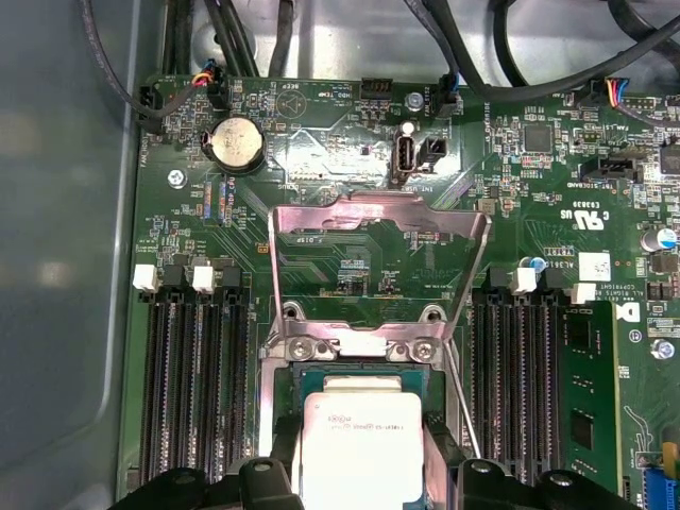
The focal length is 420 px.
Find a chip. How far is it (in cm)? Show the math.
Location: (537, 133)
Endpoints: (538, 124), (538, 152)
Apparent size = 152 − 124 = 28 px
Physical size ≈ 1.2 cm
Distance from the camera = focal length × physical size ÷ apparent size = 420 × 1.2 ÷ 28 = 18.0 cm
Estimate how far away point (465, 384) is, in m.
0.161
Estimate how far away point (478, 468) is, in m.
0.106
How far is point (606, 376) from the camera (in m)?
0.136
